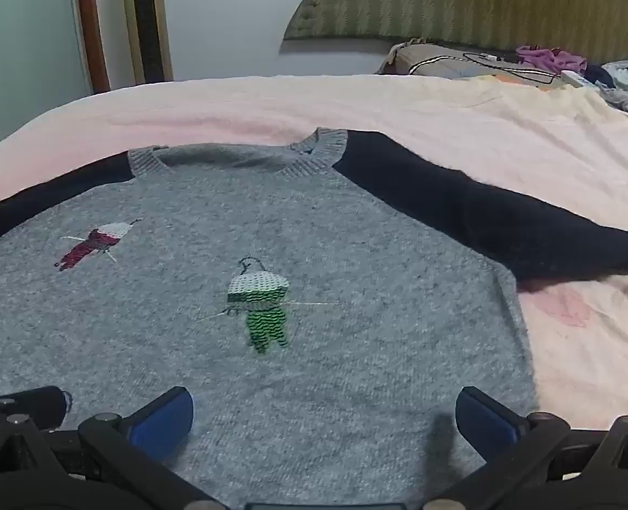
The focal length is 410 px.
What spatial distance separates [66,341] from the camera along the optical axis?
20.5 cm

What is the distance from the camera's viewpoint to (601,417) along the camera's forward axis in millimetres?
149

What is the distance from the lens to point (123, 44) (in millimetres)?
1365

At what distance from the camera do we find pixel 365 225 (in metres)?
0.29

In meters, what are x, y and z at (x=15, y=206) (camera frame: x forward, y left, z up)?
(0.309, 0.283, 0.054)

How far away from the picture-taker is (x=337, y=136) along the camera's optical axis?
15.42 inches

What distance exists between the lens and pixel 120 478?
2.47 inches

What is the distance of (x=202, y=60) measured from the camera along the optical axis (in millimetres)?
1425

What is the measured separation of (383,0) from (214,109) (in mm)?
1115

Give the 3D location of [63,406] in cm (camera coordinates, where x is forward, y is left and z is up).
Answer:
(15.9, 12.2, -6.9)

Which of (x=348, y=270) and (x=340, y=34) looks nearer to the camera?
(x=348, y=270)

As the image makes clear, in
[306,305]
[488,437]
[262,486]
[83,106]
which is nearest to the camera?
[488,437]

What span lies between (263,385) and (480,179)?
10.70 inches

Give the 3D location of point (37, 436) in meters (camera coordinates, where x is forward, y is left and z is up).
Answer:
(0.069, 0.063, -0.039)

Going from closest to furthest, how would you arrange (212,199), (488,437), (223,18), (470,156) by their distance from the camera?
(488,437), (212,199), (470,156), (223,18)

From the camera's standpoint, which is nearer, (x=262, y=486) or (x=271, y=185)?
(x=262, y=486)

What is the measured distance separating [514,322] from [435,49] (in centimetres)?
125.5

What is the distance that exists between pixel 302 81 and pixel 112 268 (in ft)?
1.73

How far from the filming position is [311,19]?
1.32 metres

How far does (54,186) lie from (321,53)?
4.321ft

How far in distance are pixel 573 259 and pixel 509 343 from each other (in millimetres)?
97

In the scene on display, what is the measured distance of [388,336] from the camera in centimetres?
20.4
